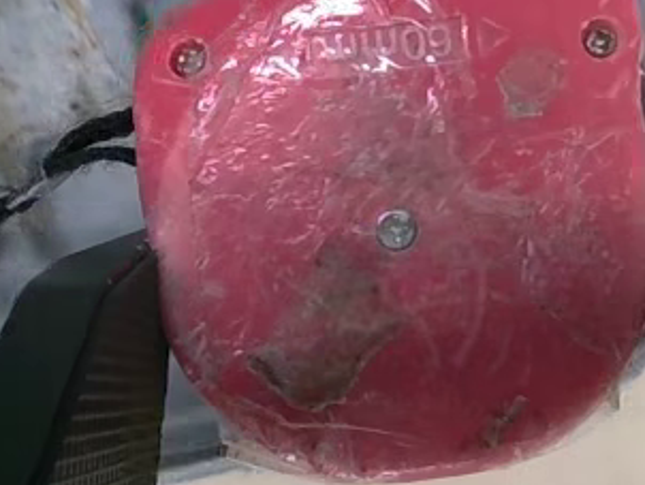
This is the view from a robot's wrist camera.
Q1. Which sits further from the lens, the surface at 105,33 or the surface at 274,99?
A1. surface at 105,33

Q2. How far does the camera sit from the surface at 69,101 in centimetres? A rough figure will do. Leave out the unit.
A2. 13

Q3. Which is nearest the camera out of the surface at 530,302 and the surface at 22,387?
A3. surface at 22,387

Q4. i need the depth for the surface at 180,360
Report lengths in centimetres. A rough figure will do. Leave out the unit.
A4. 10

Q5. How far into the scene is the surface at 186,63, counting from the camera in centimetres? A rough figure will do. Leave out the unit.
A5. 9

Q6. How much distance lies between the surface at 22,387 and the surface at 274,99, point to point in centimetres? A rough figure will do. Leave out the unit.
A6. 4

